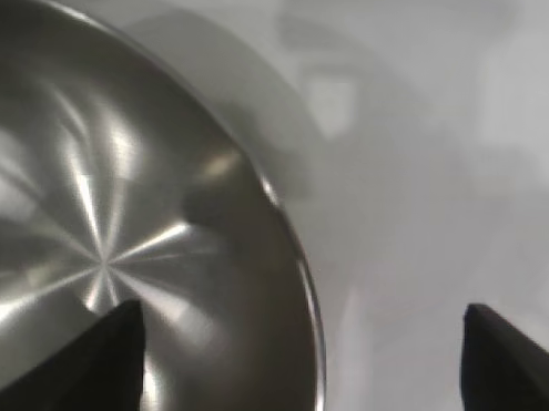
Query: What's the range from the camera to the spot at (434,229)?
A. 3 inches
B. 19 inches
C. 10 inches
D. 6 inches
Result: C.
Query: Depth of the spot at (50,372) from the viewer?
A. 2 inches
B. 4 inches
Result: B.
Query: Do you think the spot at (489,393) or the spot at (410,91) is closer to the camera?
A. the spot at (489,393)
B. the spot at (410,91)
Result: A.
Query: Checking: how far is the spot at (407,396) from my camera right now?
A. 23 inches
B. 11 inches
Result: B.
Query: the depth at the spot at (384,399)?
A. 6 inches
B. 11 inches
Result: B.
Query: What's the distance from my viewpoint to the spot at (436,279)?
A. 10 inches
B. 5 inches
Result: A.
